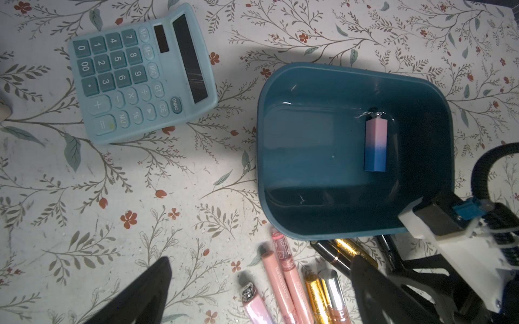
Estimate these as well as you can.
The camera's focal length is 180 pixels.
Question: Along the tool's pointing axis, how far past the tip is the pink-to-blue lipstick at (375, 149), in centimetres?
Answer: About 17.1 cm, forward only.

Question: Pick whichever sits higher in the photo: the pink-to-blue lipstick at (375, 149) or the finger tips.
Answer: In the photo, the pink-to-blue lipstick at (375, 149) appears higher than the finger tips.

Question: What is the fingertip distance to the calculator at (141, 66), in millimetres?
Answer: It's 226 mm.

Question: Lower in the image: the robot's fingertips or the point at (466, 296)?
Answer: The point at (466, 296) is lower in the image.

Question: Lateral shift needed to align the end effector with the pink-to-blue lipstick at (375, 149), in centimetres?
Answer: 16.2 cm to the right.

